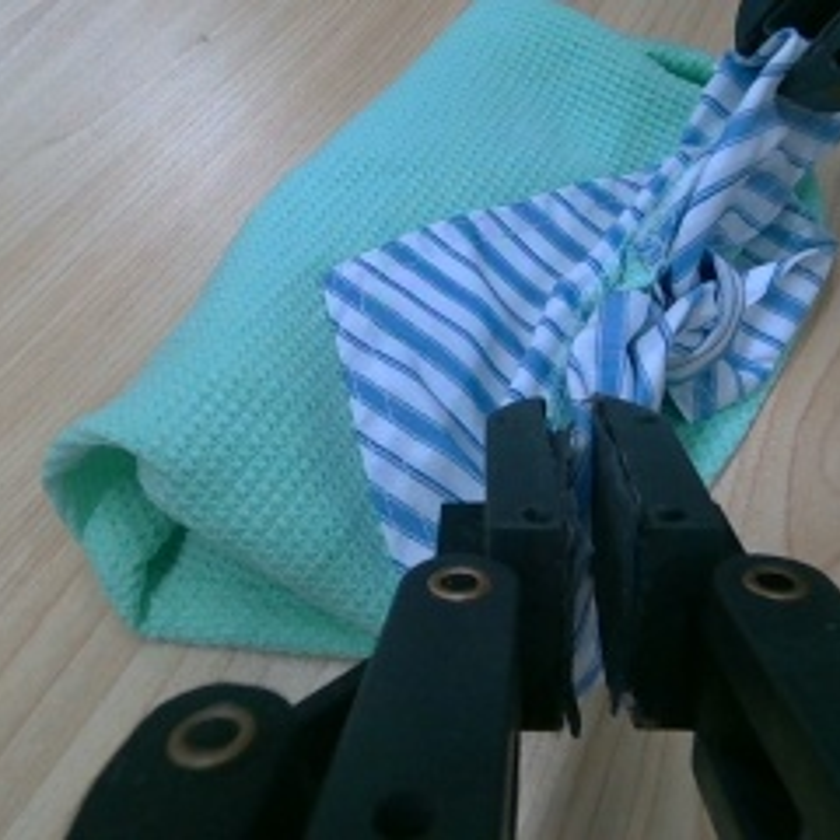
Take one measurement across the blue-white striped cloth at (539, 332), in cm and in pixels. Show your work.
True size ~ 9.9 cm
Edges: (357, 432), (793, 194)
Size in pixels = sqrt((793 - 357)**2 + (432 - 194)**2) = 497 px
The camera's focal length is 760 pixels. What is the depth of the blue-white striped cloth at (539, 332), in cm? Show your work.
Distance = focal length * true size / size in pixels = 760 * 9.9 / 497 = 15.1 cm
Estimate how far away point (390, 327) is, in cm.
14.6
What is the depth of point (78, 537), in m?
0.15
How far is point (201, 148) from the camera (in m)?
0.21
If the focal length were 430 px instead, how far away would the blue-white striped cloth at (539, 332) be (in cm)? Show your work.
Distance = focal length * true size / size in pixels = 430 * 9.9 / 497 = 8.6 cm
